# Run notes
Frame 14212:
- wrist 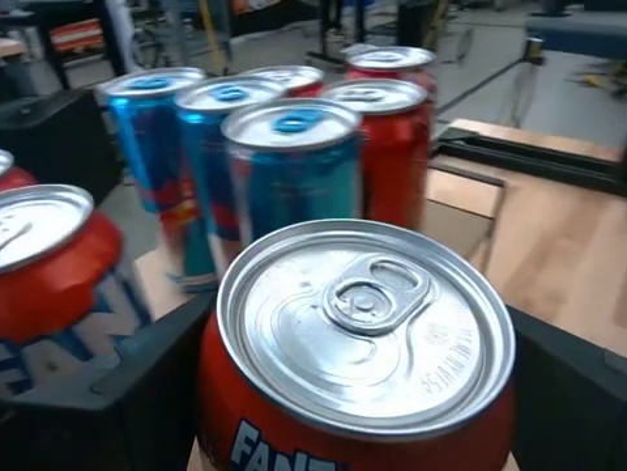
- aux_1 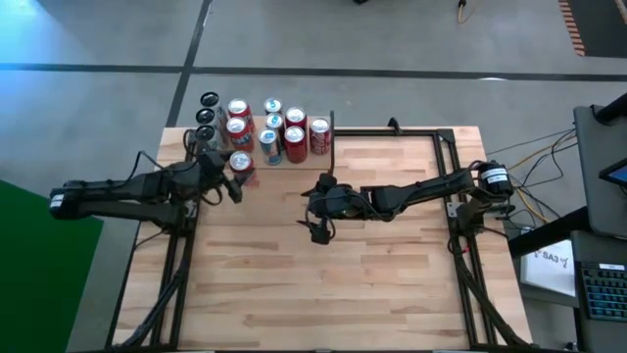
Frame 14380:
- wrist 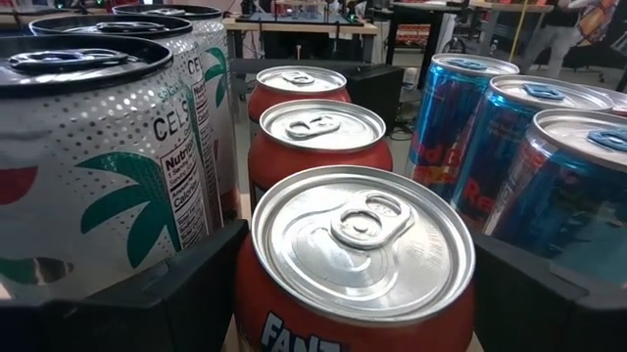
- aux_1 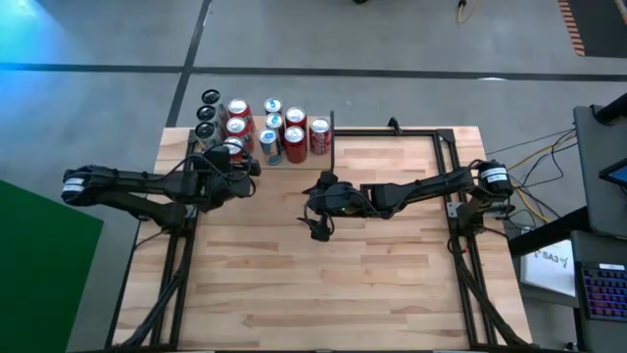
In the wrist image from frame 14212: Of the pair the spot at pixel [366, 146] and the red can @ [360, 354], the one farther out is the spot at pixel [366, 146].
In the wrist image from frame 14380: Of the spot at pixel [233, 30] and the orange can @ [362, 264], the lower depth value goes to the orange can @ [362, 264].
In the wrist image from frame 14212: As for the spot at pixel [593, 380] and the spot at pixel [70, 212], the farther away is the spot at pixel [70, 212].
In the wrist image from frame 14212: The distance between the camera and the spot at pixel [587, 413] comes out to 6.7 cm.
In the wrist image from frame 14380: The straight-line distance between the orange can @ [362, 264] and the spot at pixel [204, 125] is 10.4 cm.
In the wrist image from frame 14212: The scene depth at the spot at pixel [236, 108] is 18.3 cm.
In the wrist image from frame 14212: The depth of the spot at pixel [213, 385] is 7.5 cm.
